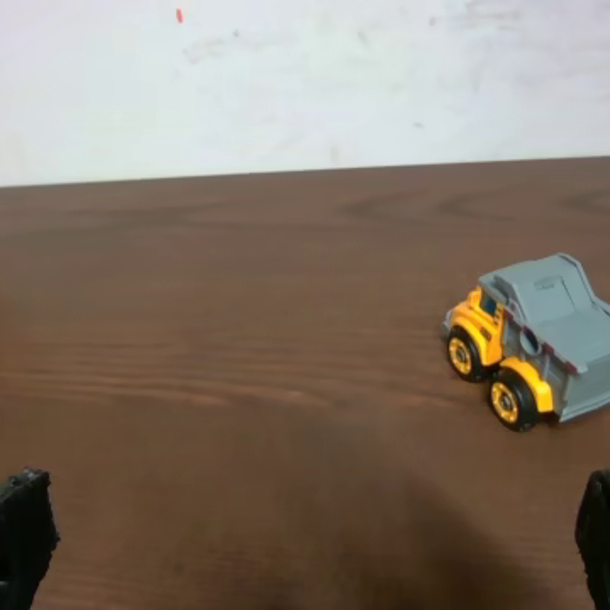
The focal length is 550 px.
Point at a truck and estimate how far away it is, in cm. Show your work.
Position in the image: (544, 339)
Opposite edges: (479, 280), (604, 405)
Size in the image = √((604 − 479)² + (405 − 280)²) = 177 px
Real size ≈ 9.0 cm
Distance = focal length × real size ÷ size in the image = 550 × 9.0 ÷ 177 = 28.0 cm
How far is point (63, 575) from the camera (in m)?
0.257
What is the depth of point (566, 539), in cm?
24.7
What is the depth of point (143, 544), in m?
0.265
